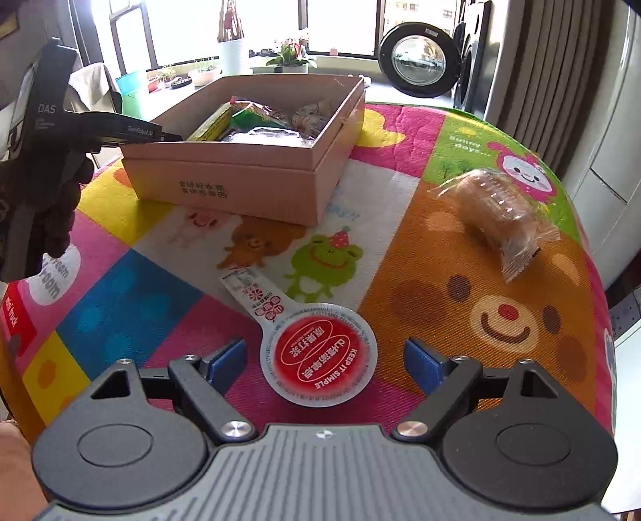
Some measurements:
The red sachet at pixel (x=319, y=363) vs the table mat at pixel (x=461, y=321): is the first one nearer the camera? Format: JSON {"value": true}
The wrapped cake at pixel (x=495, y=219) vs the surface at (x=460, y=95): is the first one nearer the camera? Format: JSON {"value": true}
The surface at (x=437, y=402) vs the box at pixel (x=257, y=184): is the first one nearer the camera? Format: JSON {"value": true}
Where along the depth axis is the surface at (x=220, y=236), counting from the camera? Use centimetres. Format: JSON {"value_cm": 22.9}
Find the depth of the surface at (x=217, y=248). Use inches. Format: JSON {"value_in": 8.7}
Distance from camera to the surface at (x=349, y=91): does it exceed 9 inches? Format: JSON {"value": true}
